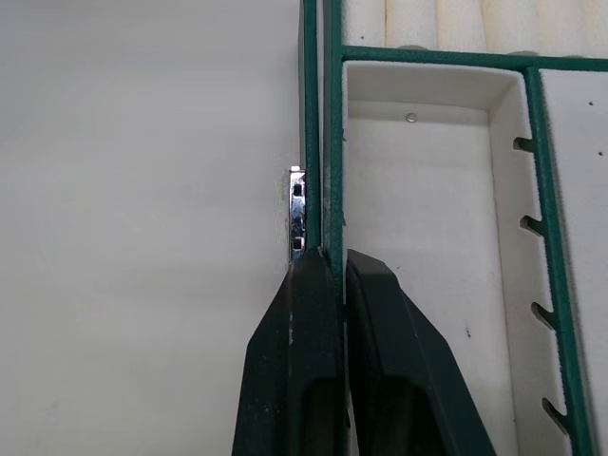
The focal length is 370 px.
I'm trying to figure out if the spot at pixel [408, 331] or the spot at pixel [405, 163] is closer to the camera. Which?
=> The spot at pixel [408, 331].
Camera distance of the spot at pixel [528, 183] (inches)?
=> 4.2 inches.
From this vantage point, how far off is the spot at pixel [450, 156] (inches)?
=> 4.8 inches.
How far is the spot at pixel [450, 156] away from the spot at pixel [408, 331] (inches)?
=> 3.1 inches.
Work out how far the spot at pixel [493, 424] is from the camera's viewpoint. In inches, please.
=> 4.1 inches.
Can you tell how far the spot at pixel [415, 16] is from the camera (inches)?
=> 4.6 inches.
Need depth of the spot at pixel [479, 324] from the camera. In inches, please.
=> 4.3 inches.
